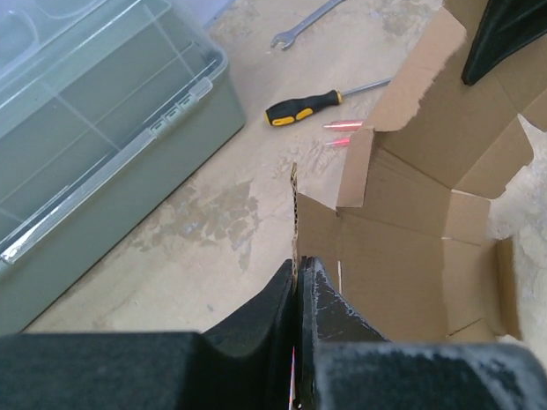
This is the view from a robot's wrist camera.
[request] From the box seen at column 439, row 150 to the screwdriver seen at column 294, row 109: what is the 3D move in camera-relative left/right, up/down and forward/back?
1: left 5 inches / up 3 inches / forward 8 inches
2: left 5 inches / down 3 inches / forward 8 inches
3: right 5 inches / up 3 inches / forward 8 inches
4: right 5 inches / down 3 inches / forward 8 inches
[reply] 1: left 5 inches / up 3 inches / forward 8 inches
[request] Left or right: which way does the plastic container seen at column 94, row 109 travel to reach the box seen at column 439, row 150 in this shot?
1: right
2: left
[reply] 1: right
